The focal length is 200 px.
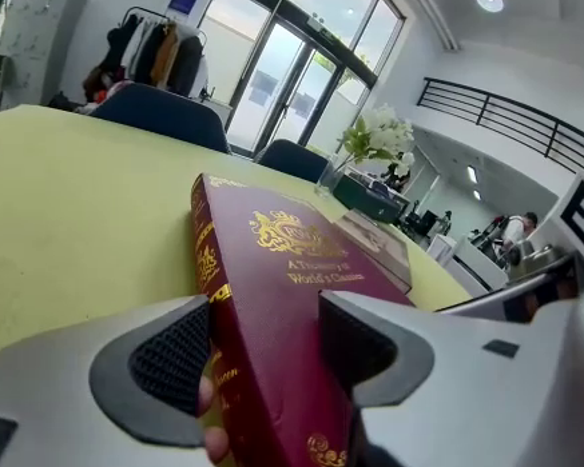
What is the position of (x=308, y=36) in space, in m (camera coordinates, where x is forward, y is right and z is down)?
(2.392, 0.387, -3.191)

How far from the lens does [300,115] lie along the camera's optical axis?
334.8 centimetres

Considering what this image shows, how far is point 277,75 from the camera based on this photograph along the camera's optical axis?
2700 millimetres

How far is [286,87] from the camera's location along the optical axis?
2.880m

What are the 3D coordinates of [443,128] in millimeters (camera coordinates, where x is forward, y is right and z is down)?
(3447, 3255, -2023)

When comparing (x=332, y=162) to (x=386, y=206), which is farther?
(x=386, y=206)

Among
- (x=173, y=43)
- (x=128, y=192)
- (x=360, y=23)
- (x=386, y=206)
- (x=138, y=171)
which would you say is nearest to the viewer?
(x=128, y=192)

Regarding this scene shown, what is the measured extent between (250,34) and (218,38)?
0.508 meters

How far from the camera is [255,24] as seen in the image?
1.998 metres

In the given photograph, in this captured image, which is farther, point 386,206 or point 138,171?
point 386,206

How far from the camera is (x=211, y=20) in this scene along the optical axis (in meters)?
1.708

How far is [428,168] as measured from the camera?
6.076m

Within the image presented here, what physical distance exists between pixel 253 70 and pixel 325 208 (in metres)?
3.189

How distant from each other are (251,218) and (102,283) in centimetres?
13.3

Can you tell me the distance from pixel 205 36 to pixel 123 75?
1.108 metres

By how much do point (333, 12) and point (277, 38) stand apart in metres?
1.235

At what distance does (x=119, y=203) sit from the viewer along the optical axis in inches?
6.77

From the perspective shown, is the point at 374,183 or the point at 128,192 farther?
the point at 374,183

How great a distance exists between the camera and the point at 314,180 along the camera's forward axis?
775 mm

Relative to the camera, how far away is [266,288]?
0.123 metres

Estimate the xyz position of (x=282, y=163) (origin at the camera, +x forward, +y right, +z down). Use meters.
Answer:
(0.659, -0.029, -0.238)

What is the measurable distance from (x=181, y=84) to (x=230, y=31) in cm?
131.7

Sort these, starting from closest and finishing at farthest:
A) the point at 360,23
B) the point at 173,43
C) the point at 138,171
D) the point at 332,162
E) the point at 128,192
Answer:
the point at 128,192 → the point at 138,171 → the point at 332,162 → the point at 173,43 → the point at 360,23
